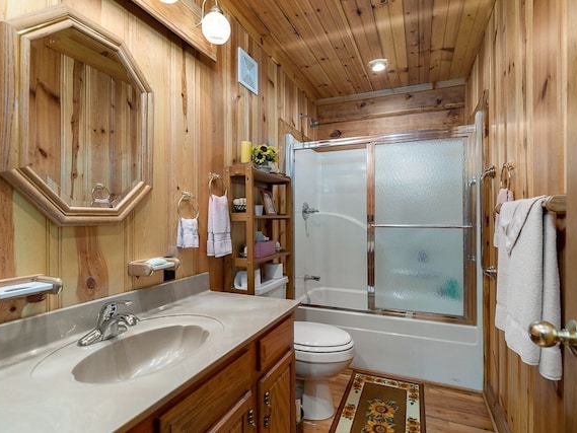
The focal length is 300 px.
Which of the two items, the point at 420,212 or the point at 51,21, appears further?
the point at 420,212

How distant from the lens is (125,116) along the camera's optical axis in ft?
3.97

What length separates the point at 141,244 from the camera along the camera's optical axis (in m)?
1.26

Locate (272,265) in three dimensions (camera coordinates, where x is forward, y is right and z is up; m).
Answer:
(2.02, -0.11, -0.32)

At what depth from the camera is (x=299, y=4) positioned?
1.82 metres

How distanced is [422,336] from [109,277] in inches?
80.2

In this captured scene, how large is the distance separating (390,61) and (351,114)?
0.81 m

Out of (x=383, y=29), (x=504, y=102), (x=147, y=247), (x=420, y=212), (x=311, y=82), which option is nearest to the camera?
(x=147, y=247)

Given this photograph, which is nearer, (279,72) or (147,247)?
(147,247)

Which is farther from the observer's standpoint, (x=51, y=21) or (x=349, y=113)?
(x=349, y=113)

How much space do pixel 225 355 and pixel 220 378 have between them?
8 centimetres

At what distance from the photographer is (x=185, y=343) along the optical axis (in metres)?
1.11

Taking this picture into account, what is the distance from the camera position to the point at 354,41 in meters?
2.20

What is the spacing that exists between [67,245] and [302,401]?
4.97ft

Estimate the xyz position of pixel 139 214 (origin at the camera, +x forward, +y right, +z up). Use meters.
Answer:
(1.26, -0.61, 0.01)

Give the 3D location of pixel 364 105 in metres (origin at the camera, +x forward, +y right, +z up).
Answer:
(3.22, 0.82, 1.18)

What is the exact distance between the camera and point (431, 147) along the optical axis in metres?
2.36

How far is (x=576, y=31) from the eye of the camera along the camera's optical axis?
551 millimetres

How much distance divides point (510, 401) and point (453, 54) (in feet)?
7.82

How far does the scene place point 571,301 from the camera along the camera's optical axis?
0.58 metres

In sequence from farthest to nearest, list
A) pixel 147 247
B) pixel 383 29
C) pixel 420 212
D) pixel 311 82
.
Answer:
pixel 311 82 > pixel 420 212 > pixel 383 29 > pixel 147 247

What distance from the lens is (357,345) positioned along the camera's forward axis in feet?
7.65

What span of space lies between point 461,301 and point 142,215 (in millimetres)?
2229
